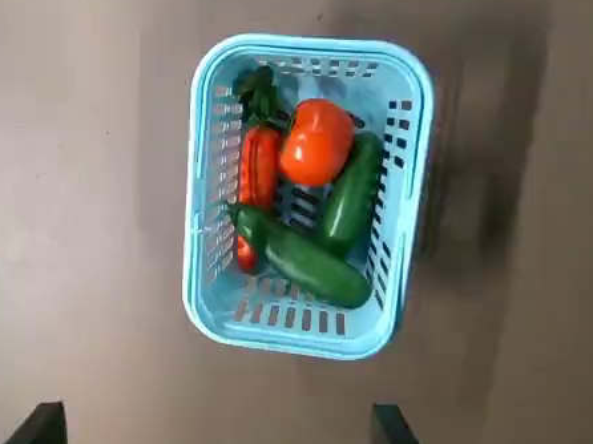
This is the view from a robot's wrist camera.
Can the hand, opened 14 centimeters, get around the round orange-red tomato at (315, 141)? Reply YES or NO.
YES

